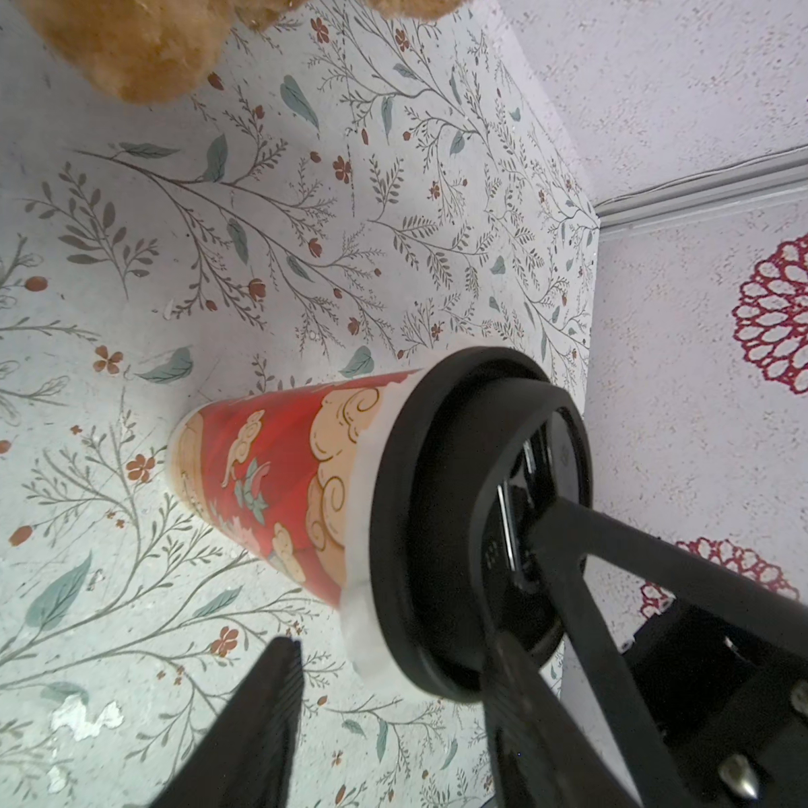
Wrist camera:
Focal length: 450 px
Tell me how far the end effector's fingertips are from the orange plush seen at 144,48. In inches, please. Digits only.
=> 8.1
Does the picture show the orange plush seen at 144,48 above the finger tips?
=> yes
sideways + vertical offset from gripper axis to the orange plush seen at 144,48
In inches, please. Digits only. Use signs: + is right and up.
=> -3.7, 4.8
